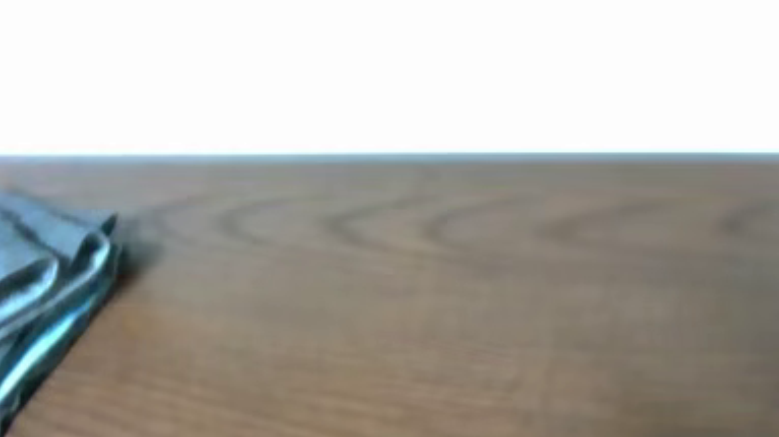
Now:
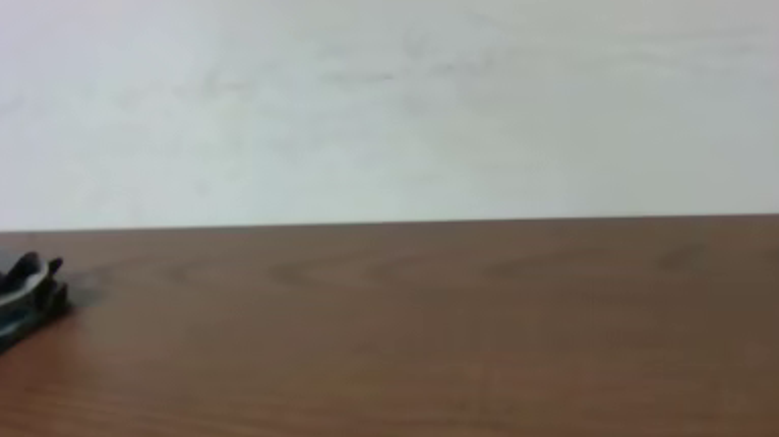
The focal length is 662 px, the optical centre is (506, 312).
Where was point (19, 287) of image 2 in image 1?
[87, 266]
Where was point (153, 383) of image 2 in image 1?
[234, 375]
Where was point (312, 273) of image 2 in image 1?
[365, 229]
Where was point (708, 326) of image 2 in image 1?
[772, 323]
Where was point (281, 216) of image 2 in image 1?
[324, 145]
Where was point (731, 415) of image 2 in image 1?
out of view
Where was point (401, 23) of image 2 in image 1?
out of view
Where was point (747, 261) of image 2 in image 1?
out of view
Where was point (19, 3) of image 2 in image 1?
out of view
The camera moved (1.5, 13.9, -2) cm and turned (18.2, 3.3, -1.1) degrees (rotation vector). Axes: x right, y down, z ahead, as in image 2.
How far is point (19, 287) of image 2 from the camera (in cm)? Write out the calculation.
Match in image 1: (87, 266)
Lens distortion: small
Corrected for the turn = (87, 266) rotated by (-18.2, -3.3, 1.1) degrees = (18, 473)
Disparity in y = 473 − 287 = 186 px
Pixels from centre = 473 − 312 = 161 px
Depth = (focal length × move down − pixels from centre × move ahead) / disparity = (662 × 13.9 − 161 × (-2)) / 186 = (9201.8 − (-322)) / 186 = 9523.8 / 186 = 51.2 cm
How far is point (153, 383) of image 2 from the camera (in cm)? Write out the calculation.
Match in image 1: (234, 375)
Lens distortion: small
Corrected for the turn = (234, 375) rotated by (-18.2, -3.3, 1.1) degrees = (158, 600)
Disparity in y = 600 − 383 = 217 px
Pixels from centre = 600 − 312 = 288 px
Depth = (focal length × move down − pixels from centre × move ahead) / disparity = (662 × 13.9 − 288 × (-2)) / 217 = (9201.8 − (-576)) / 217 = 9777.8 / 217 = 45.1 cm
